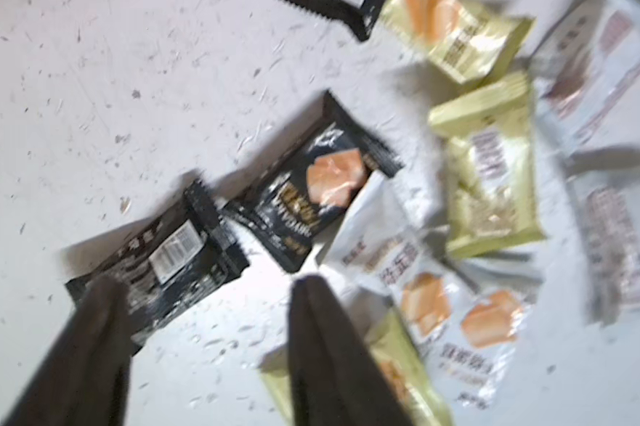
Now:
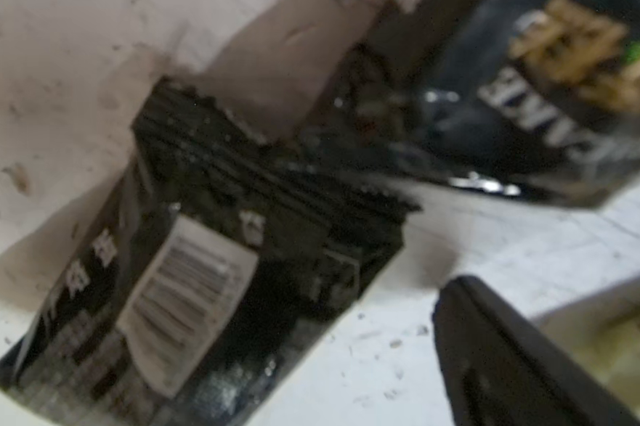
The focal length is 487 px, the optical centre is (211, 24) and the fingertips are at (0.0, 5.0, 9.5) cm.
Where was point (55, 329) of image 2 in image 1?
[120, 259]
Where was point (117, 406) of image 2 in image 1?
[140, 286]
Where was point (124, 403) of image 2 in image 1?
[143, 285]
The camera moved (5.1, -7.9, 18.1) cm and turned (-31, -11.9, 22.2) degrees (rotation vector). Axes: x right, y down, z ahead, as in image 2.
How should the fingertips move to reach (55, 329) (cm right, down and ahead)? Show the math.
Match in image 1: (120, 259)
Lens distortion: small
Without the rotation = (120, 259) rotated by (31, 11.9, -22.2) degrees = (263, -20)
Disparity in y = -20 - 329 = -349 px
Pixels from centre = -20 - 24 = -44 px
Depth = (focal length · move down - pixels from centre · move ahead) / disparity = (487 · (-7.9) - (-44) · 18.1) / (-349) = (-3847.3 - (-796.4)) / (-349) = -3050.9 / (-349) = 8.7 cm
Right of the camera ≈ -2.8 cm
Down from the camera ≈ 5.1 cm
Offset = (right, down, depth) - fingertips = (-2.8, 5.1, 8.7) - (0.0, 5.0, 9.5) = (-2.8, 0.1, -0.8) cm
Would closing now pinch that exact spot? maybe
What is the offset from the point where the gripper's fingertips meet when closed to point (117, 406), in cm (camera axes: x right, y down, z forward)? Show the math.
Match in image 1: (140, 286)
Lens distortion: small
Without the rotation = (140, 286) rotated by (31, 11.9, -22.2) degrees = (288, -6)
Disparity in y = -6 - 406 = -412 px
Pixels from centre = -6 - 24 = -30 px
Depth = (focal length · move down - pixels from centre · move ahead) / disparity = (487 · (-7.9) - (-30) · 18.1) / (-412) = (-3847.3 - (-543)) / (-412) = -3304.3 / (-412) = 8.0 cm
Right of the camera ≈ -1.5 cm
Down from the camera ≈ 5.9 cm
Offset = (right, down, depth) - fingertips = (-1.5, 5.9, 8.0) - (0.0, 5.0, 9.5) = (-1.5, 0.9, -1.5) cm
Would closing now pinch that exact spot? yes
